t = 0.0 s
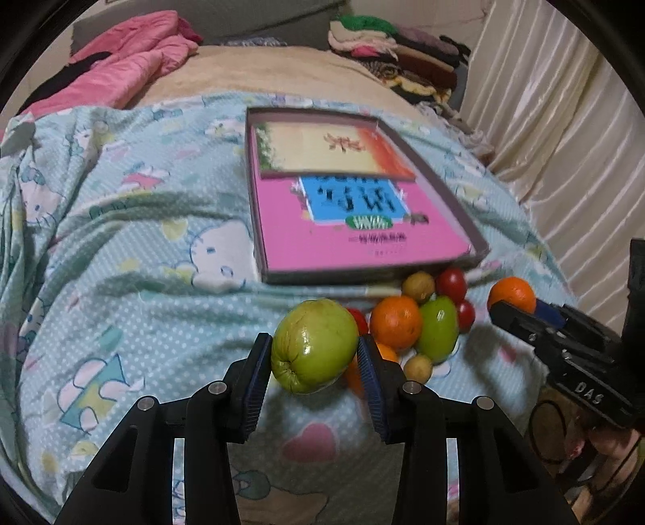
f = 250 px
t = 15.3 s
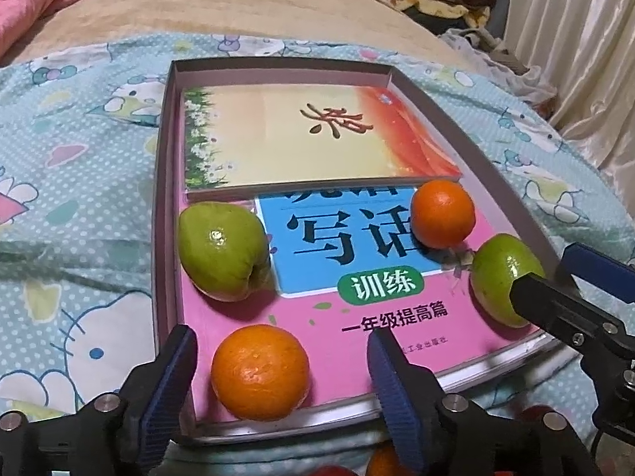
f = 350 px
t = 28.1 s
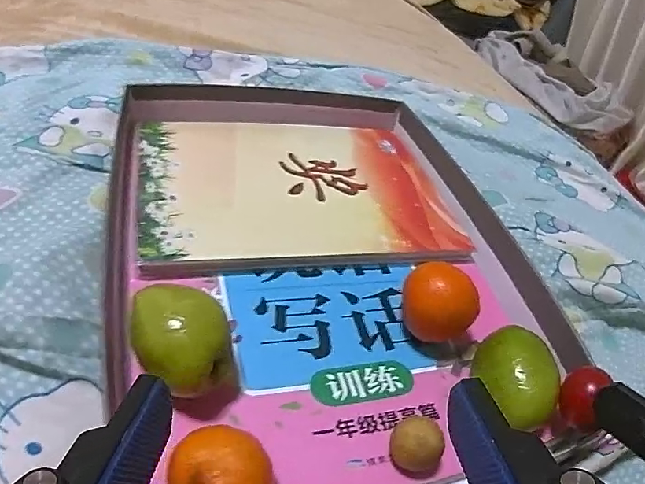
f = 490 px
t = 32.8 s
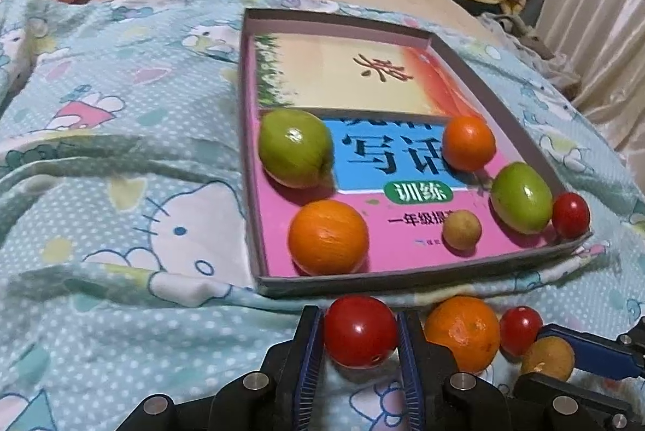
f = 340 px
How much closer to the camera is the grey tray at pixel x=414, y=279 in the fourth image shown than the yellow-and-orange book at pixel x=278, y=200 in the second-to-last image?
13.5 centimetres
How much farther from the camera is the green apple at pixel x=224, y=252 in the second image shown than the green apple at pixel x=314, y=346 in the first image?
4.4 centimetres
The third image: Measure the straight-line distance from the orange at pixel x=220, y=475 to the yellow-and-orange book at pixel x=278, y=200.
17.5 centimetres
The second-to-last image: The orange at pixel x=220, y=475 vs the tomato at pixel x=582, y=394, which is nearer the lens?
the orange
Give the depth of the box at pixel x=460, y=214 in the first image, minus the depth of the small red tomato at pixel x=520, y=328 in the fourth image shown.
7.4 centimetres
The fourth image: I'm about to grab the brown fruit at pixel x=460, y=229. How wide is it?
2.2 centimetres
